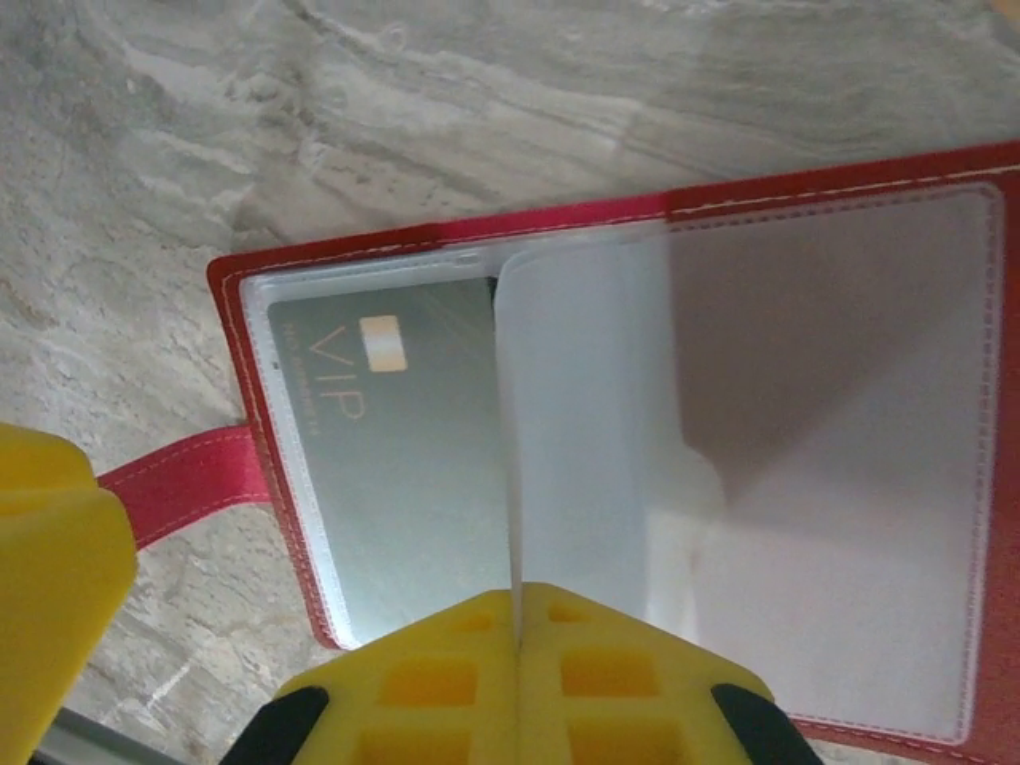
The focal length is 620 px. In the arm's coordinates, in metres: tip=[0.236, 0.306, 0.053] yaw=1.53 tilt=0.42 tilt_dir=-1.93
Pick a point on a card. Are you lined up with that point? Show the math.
Card: pixel (399, 447)
Going straight down, the gripper lands at: (584, 514)
Gap right in the picture ≈ -0.040 m
Gap up in the picture ≈ 0.009 m
Picture right, in the arm's axes = (cos(yaw), sin(yaw)) = (cos(1.53), sin(1.53)) = (0.041, 0.999)
Picture up, in the arm's axes = (-sin(yaw), cos(yaw)) = (-0.999, 0.041)
Move = gap right * picture right + gap up * picture up = -0.040 * (0.041, 0.999) + 0.009 * (-0.999, 0.041) = (-0.011, -0.040) m
New position = tip + move = (0.236, 0.306) + (-0.011, -0.040) = (0.225, 0.266) m
Length of the move = sqrt((-0.011)^2 + (-0.040)^2) = 0.041 m
Lined up (within 0.02 m)? 0.041 >= 0.02, so no
